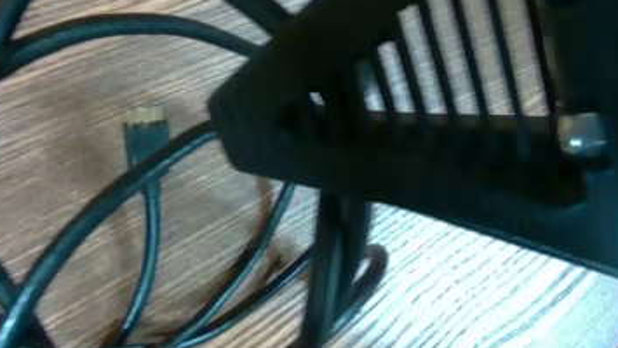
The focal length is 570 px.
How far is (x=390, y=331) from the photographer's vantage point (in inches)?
11.72

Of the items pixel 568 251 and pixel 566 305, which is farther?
pixel 566 305

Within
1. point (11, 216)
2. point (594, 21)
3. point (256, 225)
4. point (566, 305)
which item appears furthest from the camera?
point (566, 305)

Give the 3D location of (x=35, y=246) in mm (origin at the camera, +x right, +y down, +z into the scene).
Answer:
(-100, 27, 216)

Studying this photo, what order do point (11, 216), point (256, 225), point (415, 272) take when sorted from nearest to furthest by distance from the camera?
1. point (11, 216)
2. point (256, 225)
3. point (415, 272)

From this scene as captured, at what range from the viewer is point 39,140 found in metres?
0.217

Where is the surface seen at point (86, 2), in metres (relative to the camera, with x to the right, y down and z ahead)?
(-0.083, -0.065, 0.225)

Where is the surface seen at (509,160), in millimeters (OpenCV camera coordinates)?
(30, -2, 82)

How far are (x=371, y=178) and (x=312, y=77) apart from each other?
0.062 ft

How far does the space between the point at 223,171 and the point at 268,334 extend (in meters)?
0.079

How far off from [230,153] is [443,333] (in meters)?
0.248

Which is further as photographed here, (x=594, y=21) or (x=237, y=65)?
(x=237, y=65)

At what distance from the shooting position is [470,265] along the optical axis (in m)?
0.328

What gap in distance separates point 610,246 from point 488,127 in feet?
0.084

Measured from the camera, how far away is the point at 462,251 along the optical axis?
32.4 cm

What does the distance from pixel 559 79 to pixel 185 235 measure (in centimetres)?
19.8

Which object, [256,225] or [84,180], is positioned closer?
[84,180]

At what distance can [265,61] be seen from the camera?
9.5 cm

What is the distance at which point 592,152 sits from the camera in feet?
0.223

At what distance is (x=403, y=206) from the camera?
9.1 cm

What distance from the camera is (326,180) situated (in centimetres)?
9.8

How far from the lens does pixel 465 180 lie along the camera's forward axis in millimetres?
83
